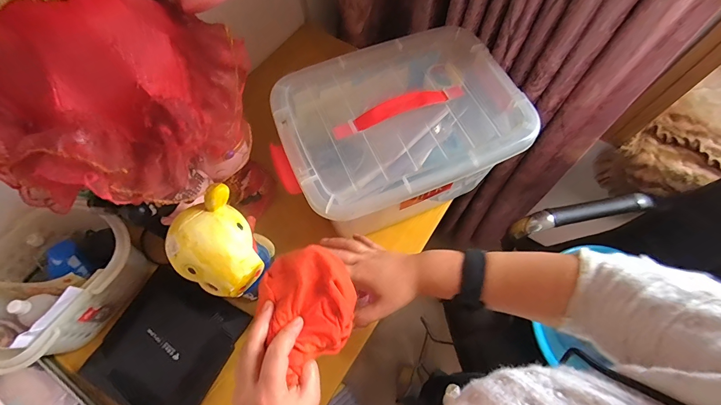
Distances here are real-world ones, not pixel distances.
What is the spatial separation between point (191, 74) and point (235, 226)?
0.539 ft

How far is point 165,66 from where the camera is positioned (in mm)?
307

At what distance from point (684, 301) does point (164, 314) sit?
0.581 meters

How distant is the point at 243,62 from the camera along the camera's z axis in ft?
1.176

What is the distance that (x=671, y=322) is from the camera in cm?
23.6

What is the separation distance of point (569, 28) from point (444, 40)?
0.183m

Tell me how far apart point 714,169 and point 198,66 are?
1.038 meters

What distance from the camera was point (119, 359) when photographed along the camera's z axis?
18.75 inches

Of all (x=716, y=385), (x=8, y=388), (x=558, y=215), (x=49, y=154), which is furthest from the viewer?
(x=558, y=215)

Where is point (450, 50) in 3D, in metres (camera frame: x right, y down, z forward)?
(0.142, -0.241, 0.539)

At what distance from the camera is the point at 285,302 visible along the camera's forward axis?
34.2 centimetres

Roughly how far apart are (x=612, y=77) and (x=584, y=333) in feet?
1.506

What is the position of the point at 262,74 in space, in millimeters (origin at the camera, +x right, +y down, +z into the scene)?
(-210, -276, 730)

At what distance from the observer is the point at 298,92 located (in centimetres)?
51.9

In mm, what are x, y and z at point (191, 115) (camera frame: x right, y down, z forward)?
(-156, -81, 314)

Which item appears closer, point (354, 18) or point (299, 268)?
point (299, 268)

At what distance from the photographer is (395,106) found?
48.0cm

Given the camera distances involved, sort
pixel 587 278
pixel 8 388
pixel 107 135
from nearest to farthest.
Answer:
pixel 107 135 < pixel 587 278 < pixel 8 388

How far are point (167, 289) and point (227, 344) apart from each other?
0.397 feet

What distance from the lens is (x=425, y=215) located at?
0.606 m

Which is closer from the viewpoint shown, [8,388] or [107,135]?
[107,135]

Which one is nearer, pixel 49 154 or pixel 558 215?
pixel 49 154

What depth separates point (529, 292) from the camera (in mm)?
365
